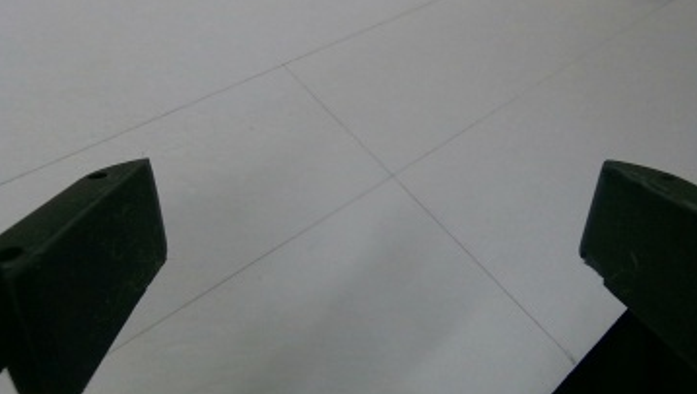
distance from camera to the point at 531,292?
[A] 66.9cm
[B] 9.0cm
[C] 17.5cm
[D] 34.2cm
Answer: C
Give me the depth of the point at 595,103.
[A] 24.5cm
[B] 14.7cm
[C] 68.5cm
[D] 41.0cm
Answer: A
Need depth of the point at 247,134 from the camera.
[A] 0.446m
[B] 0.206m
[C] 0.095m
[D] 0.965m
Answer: B
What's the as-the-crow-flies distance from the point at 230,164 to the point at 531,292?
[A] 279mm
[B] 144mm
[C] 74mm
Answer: B
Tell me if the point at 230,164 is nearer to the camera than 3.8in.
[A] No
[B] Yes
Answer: A
